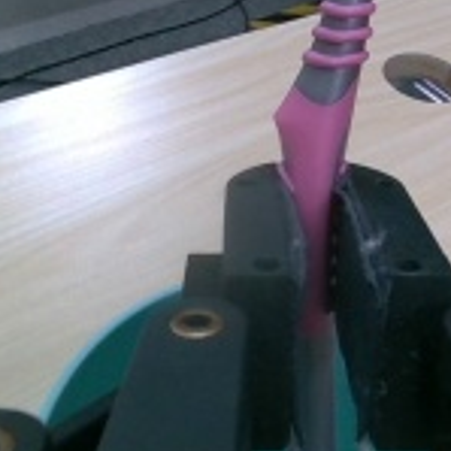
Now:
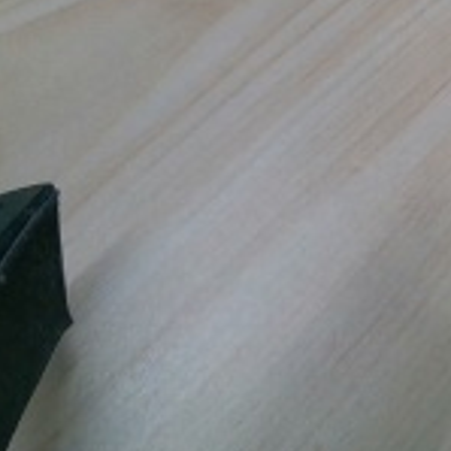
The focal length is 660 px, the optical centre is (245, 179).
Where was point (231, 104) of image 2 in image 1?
out of view
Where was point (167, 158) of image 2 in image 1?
out of view
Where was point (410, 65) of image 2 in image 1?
out of view
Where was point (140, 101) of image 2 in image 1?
out of view
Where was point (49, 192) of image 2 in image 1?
on the gripper
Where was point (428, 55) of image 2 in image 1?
out of view
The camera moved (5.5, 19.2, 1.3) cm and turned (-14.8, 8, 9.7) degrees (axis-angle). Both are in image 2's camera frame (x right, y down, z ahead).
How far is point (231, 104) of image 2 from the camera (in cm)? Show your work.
In image 1: out of view, so can't triangulate
Depth ≈ 13.9 cm
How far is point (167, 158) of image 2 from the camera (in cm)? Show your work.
In image 1: out of view, so can't triangulate
Depth ≈ 13.0 cm
